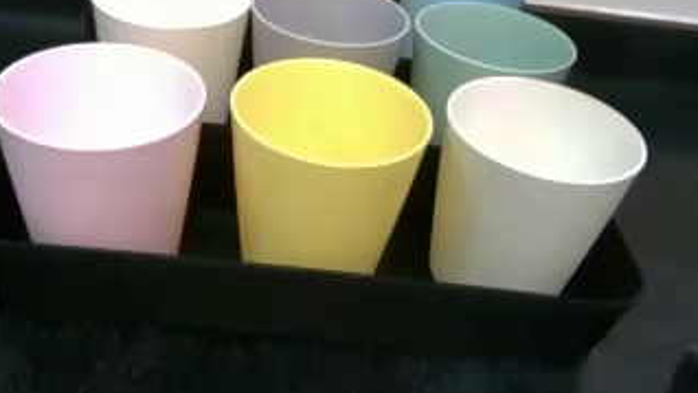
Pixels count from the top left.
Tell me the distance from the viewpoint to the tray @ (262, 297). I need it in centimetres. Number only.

27.2

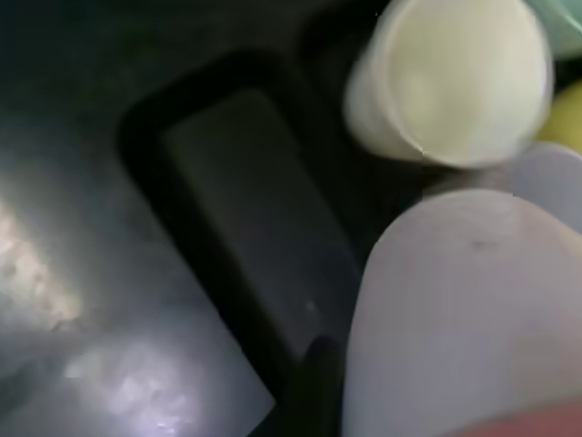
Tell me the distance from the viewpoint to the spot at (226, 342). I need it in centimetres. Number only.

25.6

